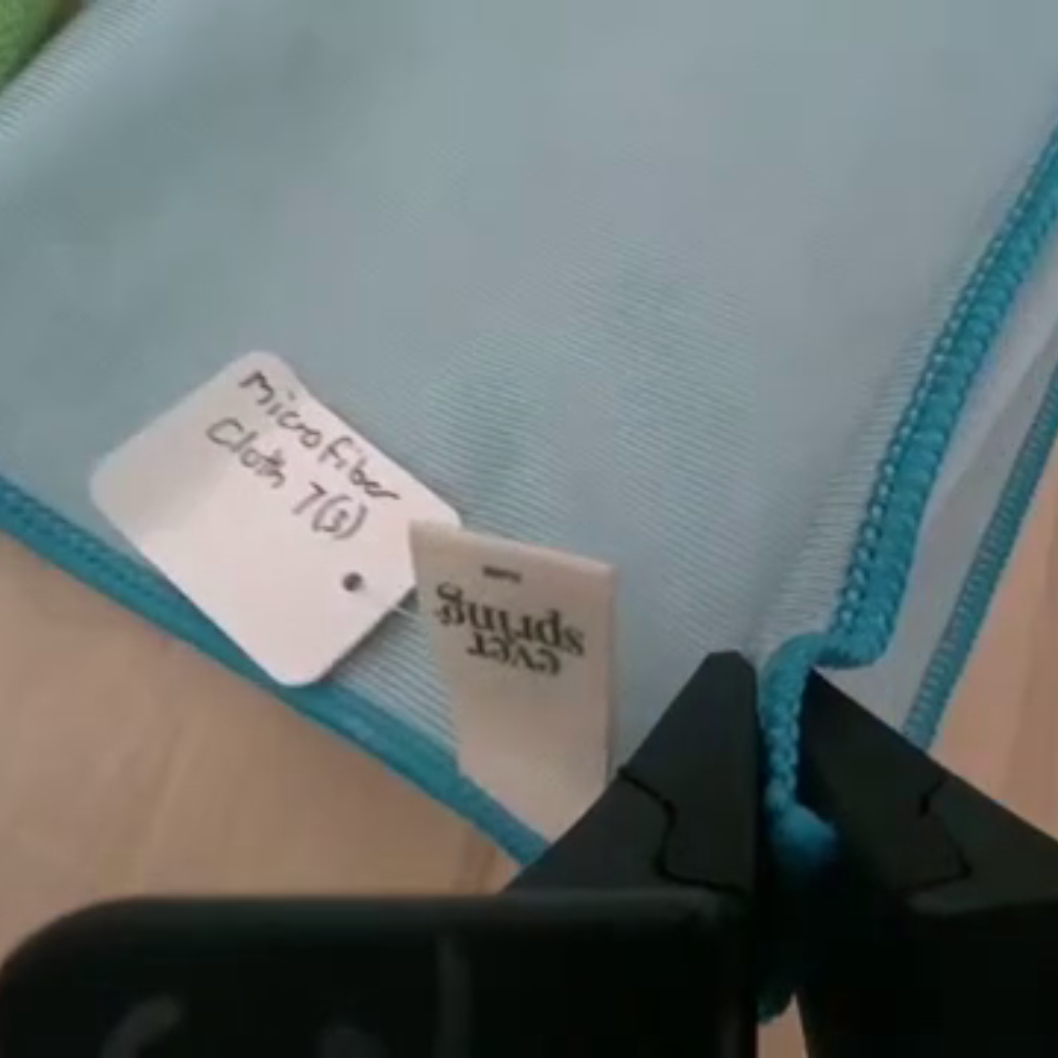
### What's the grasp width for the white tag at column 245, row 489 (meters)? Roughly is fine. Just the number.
0.05

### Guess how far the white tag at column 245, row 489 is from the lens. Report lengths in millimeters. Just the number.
145

